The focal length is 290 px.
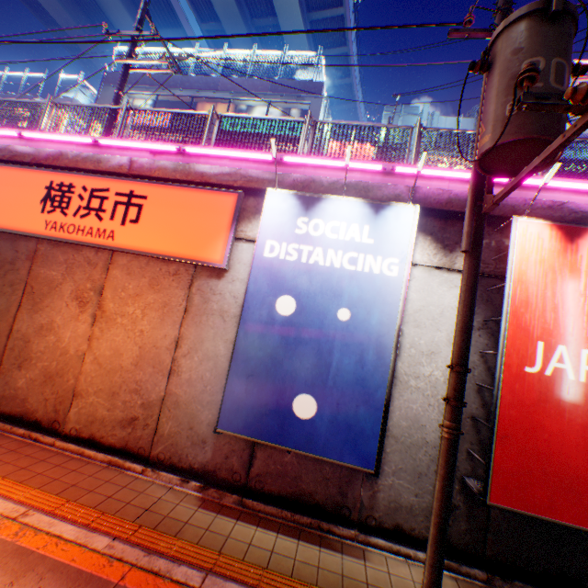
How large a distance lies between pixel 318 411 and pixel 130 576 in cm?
303

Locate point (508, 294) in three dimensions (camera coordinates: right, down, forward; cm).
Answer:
(336, 1, 460)

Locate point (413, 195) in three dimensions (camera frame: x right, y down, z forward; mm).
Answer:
(2249, -1853, 5516)

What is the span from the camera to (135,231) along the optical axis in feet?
20.9

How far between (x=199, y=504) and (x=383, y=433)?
11.0ft

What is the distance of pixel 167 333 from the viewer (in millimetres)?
6051

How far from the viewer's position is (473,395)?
5039 millimetres

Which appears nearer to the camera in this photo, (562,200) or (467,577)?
(467,577)

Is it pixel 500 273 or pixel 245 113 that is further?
pixel 245 113

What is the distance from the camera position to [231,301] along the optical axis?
5961 millimetres

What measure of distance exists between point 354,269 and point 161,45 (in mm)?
42552

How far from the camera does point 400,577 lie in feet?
14.1

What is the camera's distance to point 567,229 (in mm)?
4598

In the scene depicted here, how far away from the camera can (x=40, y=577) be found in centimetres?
328

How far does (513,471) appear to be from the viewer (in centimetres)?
423

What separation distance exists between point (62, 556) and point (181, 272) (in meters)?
4.54

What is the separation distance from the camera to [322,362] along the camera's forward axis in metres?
4.86

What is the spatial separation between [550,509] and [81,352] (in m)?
8.62

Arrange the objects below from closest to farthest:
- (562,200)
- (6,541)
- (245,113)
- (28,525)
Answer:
(6,541) → (28,525) → (562,200) → (245,113)

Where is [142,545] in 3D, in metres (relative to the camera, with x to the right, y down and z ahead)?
(-2.04, 3.39, 3.97)

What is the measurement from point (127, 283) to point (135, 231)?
113cm

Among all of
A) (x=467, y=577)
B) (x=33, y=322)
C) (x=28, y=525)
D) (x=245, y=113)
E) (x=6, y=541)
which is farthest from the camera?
(x=245, y=113)

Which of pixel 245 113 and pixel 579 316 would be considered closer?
pixel 579 316
